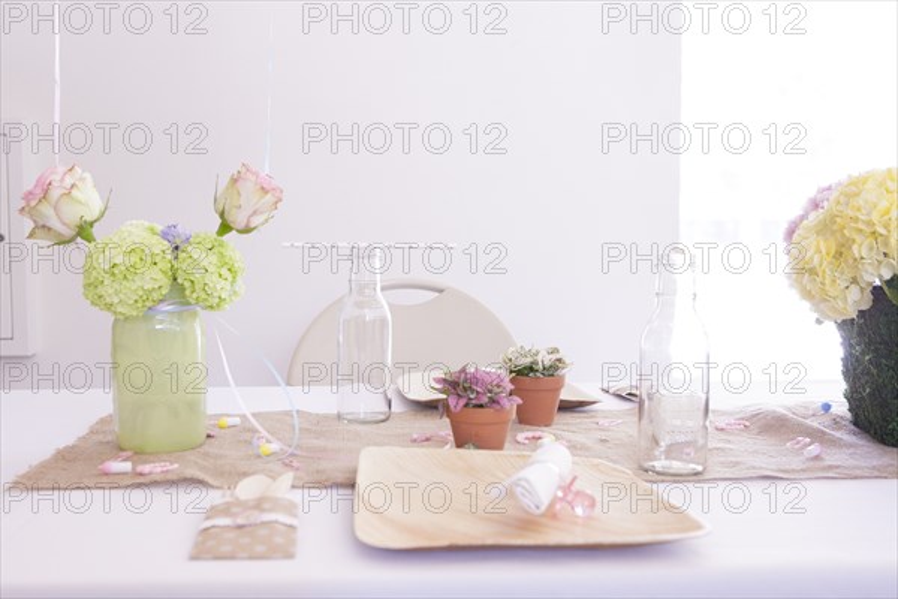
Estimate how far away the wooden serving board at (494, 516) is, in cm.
75.5
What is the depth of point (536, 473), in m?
0.726
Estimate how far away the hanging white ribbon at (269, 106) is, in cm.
214.6
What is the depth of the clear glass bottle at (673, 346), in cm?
98.8
